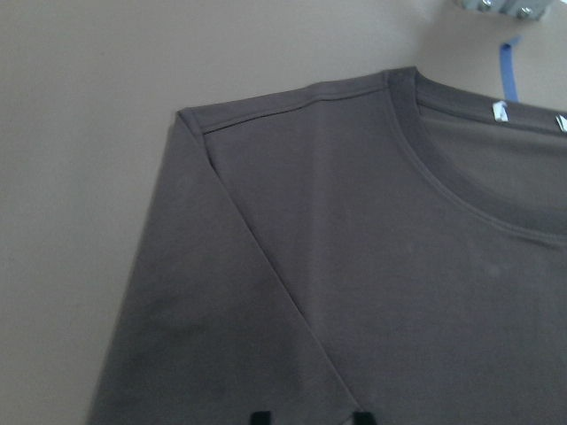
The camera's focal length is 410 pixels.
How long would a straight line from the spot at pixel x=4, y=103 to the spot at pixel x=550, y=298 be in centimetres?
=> Close to 33.6 cm.
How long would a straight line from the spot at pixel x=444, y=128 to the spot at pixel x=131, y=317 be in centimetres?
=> Close to 22.3 cm.
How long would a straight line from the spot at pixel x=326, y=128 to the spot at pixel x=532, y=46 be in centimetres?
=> Close to 18.8 cm.
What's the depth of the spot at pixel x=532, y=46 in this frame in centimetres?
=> 31.5 cm or so.
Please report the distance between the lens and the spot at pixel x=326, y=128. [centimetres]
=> The camera is 26.2 cm from the spot at pixel x=326, y=128.
